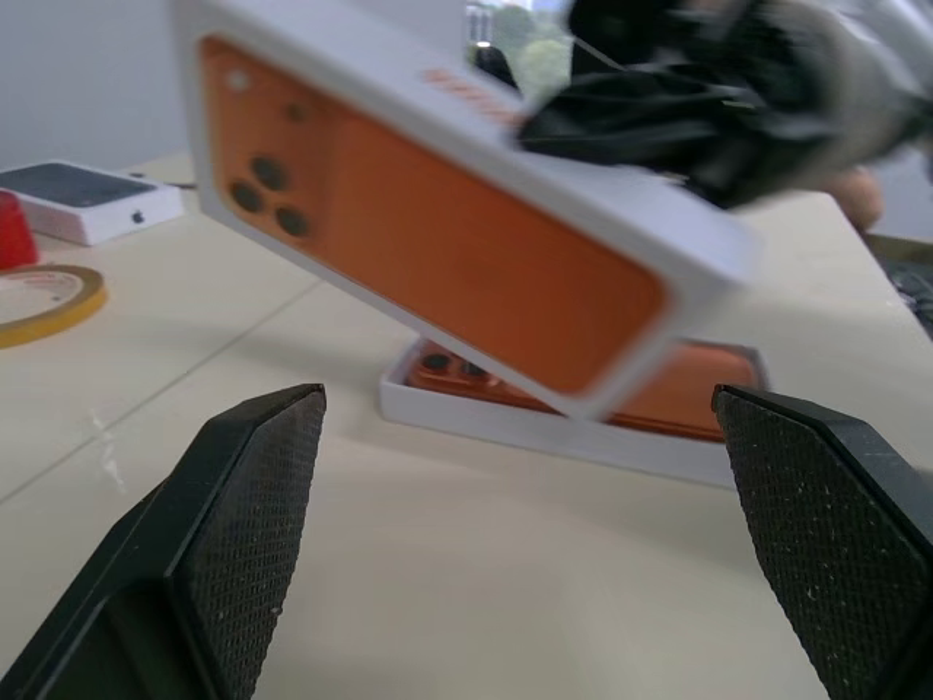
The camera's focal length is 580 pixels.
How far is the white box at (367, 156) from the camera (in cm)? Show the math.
Physical size ≈ 16.8 cm
Endpoints: (179, 51), (686, 334)
Size in the image = sqrt((686 - 179)^2 + (334 - 51)^2) = 581 px
Distance from the camera = focal length * physical size / size in the image = 580 * 16.8 / 581 = 16.8 cm
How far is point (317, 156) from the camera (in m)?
0.170
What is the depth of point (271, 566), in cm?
7.6
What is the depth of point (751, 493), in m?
0.089
